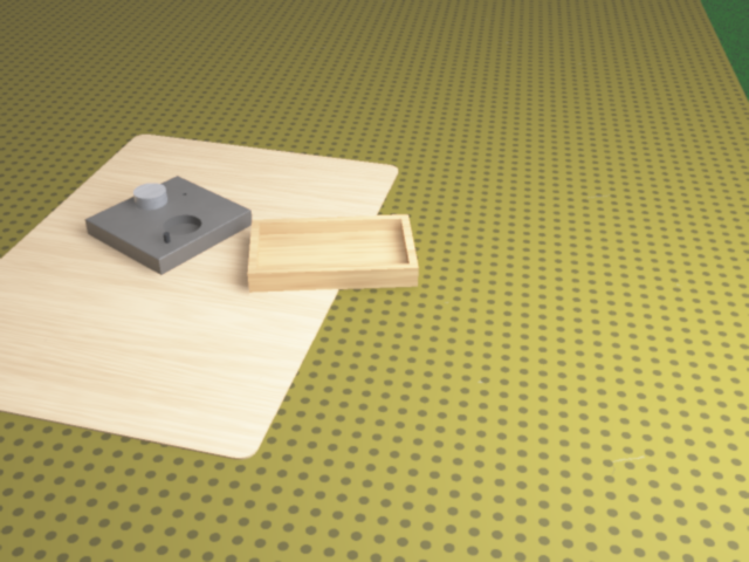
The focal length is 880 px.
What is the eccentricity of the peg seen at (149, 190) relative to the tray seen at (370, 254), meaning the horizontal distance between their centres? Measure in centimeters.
16.3
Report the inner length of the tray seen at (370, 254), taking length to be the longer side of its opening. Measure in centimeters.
11.2
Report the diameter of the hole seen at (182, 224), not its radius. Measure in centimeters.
3.0
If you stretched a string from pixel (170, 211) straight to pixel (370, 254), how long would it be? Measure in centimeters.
16.8
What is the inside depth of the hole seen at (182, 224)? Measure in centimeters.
0.8
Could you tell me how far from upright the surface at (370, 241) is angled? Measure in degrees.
90
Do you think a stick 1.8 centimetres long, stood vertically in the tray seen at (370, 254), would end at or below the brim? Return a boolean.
false
